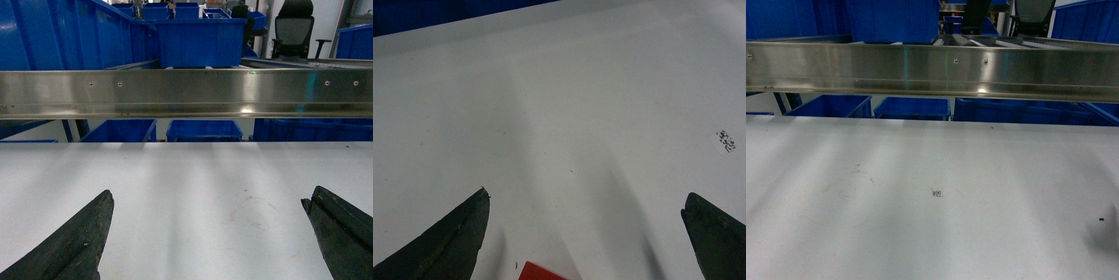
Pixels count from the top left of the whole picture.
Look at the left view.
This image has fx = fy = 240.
the steel shelf rail at pixel [186, 89] forward offset from the fingertips along the gripper's pointing direction (centimetres):
39
